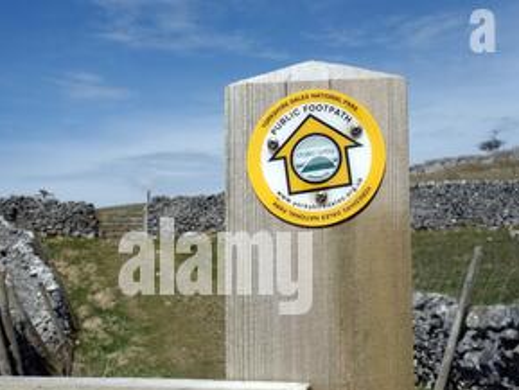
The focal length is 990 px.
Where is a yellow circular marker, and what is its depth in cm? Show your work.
Location: (316, 159)
Edge pixels: (259, 198), (372, 117)
Span in the image = √((372 - 259)² + (198 - 117)²) = 139 px
Physical span ≈ 7.6 cm
Distance from the camera = focal length × physical span / span in the image = 990 × 7.6 / 139 = 54.1 cm
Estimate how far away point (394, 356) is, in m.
0.537
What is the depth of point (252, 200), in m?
0.550
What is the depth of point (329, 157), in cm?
54.0
